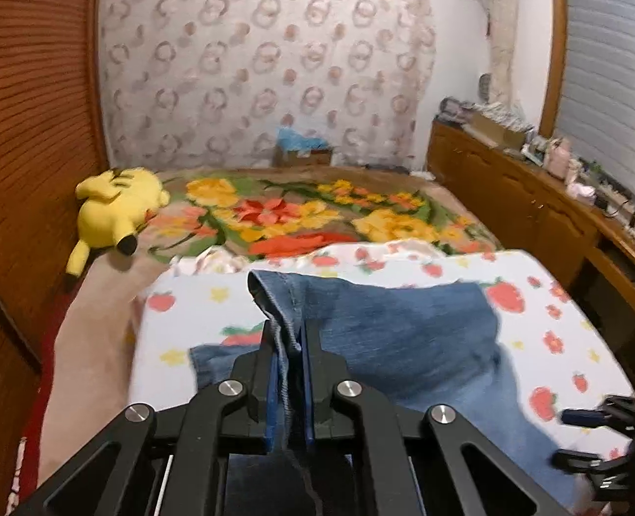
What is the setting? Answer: It is a bedroom with a bed and wooden furniture.
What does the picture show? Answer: A black robotic gripper is holding blue denim over a bed with printed covers, with a yellow plush toy to the left and a wooden cabinet to the right.
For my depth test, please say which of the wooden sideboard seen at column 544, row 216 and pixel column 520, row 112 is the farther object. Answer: pixel column 520, row 112
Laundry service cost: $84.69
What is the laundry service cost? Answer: The laundry service cost is $84.69.
